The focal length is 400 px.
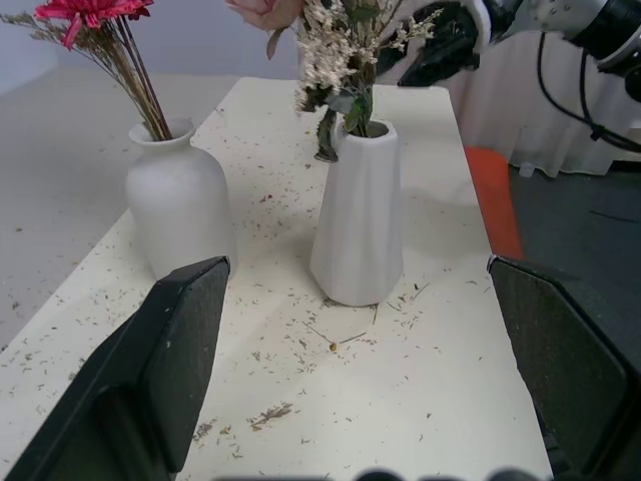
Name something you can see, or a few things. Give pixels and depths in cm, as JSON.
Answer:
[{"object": "rounded white vase", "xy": [175, 204], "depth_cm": 27.2}]

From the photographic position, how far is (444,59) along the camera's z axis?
0.297 meters

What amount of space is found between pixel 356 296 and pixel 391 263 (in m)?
0.038

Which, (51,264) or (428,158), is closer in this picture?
(51,264)

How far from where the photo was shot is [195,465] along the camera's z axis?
0.231m

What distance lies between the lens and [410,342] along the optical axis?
0.973ft

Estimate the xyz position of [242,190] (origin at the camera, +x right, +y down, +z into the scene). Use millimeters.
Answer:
(-87, -58, 445)

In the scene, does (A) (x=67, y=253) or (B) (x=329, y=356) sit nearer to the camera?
(B) (x=329, y=356)

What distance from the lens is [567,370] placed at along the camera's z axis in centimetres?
7.2

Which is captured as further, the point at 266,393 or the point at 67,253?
the point at 67,253

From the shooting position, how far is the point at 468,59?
11.91 inches

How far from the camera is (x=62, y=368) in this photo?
10.93 inches

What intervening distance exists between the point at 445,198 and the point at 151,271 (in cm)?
31.3

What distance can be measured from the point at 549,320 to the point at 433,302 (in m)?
0.255

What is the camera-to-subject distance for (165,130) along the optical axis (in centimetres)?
27.7

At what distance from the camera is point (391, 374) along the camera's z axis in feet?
0.906

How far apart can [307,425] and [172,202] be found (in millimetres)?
172

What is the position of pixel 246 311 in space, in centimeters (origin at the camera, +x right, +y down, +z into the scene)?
(-5.9, 5.5, 31.7)
